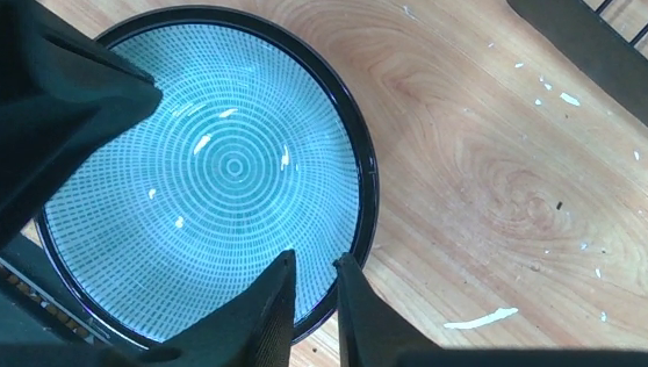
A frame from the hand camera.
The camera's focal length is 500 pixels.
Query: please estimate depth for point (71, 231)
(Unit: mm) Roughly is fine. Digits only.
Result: 175
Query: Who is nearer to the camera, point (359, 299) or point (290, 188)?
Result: point (359, 299)
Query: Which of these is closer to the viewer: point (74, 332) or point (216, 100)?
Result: point (216, 100)
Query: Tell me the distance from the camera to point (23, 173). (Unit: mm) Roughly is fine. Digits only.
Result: 124
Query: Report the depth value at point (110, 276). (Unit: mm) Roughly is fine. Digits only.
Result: 178
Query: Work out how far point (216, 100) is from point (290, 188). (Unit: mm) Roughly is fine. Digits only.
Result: 42
